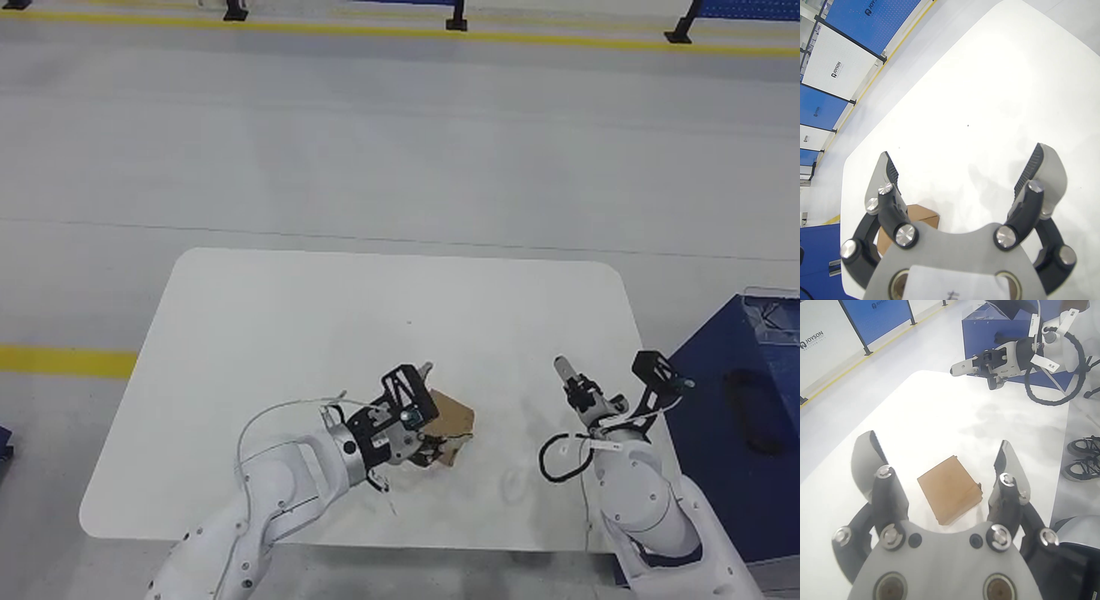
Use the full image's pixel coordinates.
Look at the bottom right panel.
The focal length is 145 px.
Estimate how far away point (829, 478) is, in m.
0.40
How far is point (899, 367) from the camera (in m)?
2.20
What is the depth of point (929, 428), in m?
0.43
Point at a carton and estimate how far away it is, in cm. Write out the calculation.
Pixel: (949, 489)
Opposite edges: (929, 503), (970, 476)
Size in pixels = √((970 − 929)² + (503 − 476)²) = 49 px
True size ≈ 7.7 cm
Depth = focal length × true size / size in pixels = 145 × 7.7 / 49 = 22.8 cm
